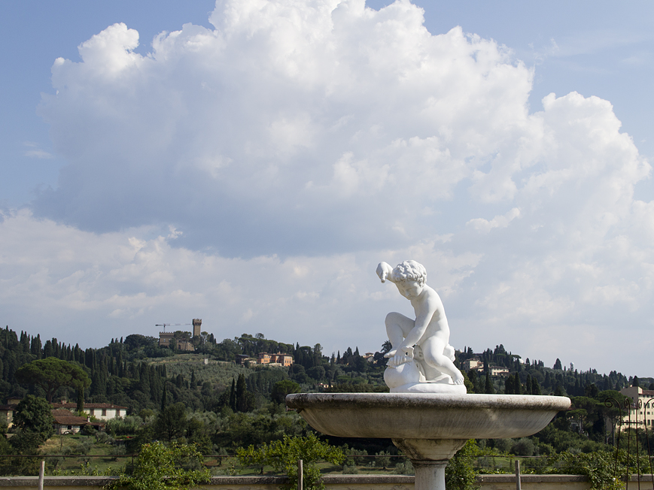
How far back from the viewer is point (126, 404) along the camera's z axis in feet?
250

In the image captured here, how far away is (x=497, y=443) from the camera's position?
3254 centimetres

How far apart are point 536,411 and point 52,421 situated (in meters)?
51.0

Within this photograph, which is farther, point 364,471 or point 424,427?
point 364,471

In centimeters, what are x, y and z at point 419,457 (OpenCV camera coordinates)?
(77, 178, 489)

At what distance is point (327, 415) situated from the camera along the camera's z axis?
14.3 ft

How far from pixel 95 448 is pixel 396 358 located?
39968mm

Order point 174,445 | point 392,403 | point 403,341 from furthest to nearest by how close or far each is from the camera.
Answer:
point 174,445 → point 403,341 → point 392,403

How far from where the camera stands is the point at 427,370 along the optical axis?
544 cm

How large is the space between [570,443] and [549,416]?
34557mm

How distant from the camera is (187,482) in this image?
10.6m

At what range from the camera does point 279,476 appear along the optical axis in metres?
10.8

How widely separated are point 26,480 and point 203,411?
179ft

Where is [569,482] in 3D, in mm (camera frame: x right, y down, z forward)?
(4585, 4497, 11048)

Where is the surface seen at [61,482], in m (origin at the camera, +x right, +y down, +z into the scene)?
(-4.60, 4.12, 10.22)

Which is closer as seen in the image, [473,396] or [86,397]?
[473,396]

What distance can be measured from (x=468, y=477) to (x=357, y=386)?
34.2 meters

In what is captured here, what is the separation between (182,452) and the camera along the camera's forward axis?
12211 mm

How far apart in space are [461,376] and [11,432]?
4991 centimetres

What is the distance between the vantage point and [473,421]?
13.7 feet

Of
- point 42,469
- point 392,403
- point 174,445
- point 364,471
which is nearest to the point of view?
point 392,403

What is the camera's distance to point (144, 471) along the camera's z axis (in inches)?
412

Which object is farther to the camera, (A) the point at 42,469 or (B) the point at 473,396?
(A) the point at 42,469
